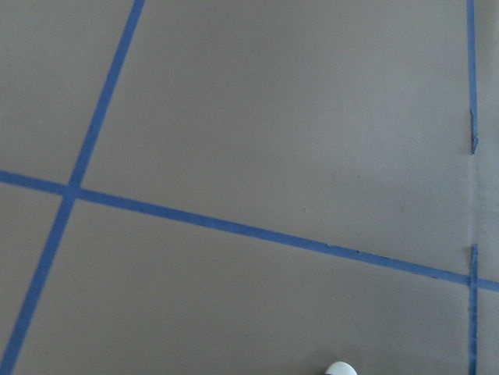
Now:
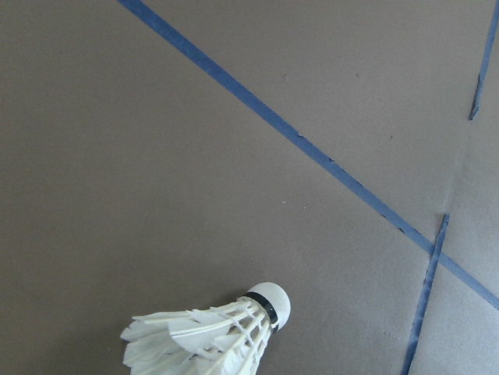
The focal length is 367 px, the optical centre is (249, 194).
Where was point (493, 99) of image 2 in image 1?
[491, 122]
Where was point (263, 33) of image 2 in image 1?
[280, 188]
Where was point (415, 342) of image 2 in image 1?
[474, 360]
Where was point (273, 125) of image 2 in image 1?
[308, 248]
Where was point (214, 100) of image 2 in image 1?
[265, 252]
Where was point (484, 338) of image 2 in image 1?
out of view
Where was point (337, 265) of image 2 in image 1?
[389, 325]
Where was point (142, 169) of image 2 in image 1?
[238, 318]
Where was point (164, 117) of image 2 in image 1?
[239, 280]
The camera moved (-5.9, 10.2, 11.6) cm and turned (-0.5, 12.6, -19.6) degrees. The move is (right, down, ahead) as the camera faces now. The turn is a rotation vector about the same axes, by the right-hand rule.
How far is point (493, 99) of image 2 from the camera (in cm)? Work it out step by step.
In image 1: (491, 122)
Lens distortion: small
Corrected for the turn = (491, 122) rotated by (0.5, -12.6, 19.6) degrees = (399, 190)
Disparity in x = 399 − 493 = -94 px
Pixels from centre = 399 − 249 = 150 px
Depth = (focal length × move right − pixels from centre × move ahead) / disparity = (367 × (-5.9) − 150 × 11.6) / (-94) = (-2165.3 − 1740) / (-94) = -3905.3 / (-94) = 41.5 cm
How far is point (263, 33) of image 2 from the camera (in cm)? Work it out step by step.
In image 1: (280, 188)
Lens distortion: small
Corrected for the turn = (280, 188) rotated by (0.5, -12.6, 19.6) degrees = (201, 182)
Disparity in y = 182 − 33 = 149 px
Pixels from centre = 182 − 194 = -12 px
Depth = (focal length × move down − pixels from centre × move ahead) / disparity = (367 × 10.2 − (-12) × 11.6) / 149 = (3743.4 − (-139.2)) / 149 = 3882.6 / 149 = 26.1 cm
